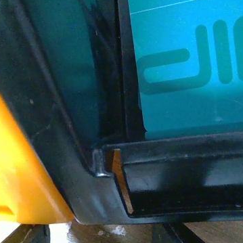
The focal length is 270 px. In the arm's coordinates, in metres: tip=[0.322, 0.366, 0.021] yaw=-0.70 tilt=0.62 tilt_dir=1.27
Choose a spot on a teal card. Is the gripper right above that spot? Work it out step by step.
Teal card: pixel (221, 60)
Where the gripper would land: (106, 222)
Offset right in the picture ≈ 0.042 m
Offset up in the picture ≈ 0.055 m
Picture right, in the arm's axes = (cos(yaw), sin(yaw)) = (cos(-0.70), sin(-0.70)) = (0.765, -0.644)
Picture up, in the arm's axes = (-sin(yaw), cos(yaw)) = (0.644, 0.765)
Move = offset right × picture right + offset up × picture up = 0.042 × (0.765, -0.644) + 0.055 × (0.644, 0.765) = (0.068, 0.015) m
Target = tip + move = (0.322, 0.366) + (0.068, 0.015) = (0.390, 0.381) m
Length of the move = √(0.068² + 0.015²) = 0.070 m
Lined up (within 0.02 m)? 0.070 ≥ 0.02, so no
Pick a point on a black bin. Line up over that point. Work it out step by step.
Black bin: pixel (207, 175)
Where the gripper would land: (106, 222)
Offset right in the picture ≈ 0.034 m
Offset up in the picture ≈ 0.019 m
Picture right, in the arm's axes = (cos(yaw), sin(yaw)) = (cos(-0.70), sin(-0.70)) = (0.765, -0.644)
Picture up, in the arm's axes = (-sin(yaw), cos(yaw)) = (0.644, 0.765)
Move = offset right × picture right + offset up × picture up = 0.034 × (0.765, -0.644) + 0.019 × (0.644, 0.765) = (0.038, -0.007) m
Target = tip + move = (0.322, 0.366) + (0.038, -0.007) = (0.360, 0.359) m
Length of the move = √(0.038² + (-0.007)²) = 0.039 m
Lined up before moving (within 0.02 m)? 0.039 ≥ 0.02, so no
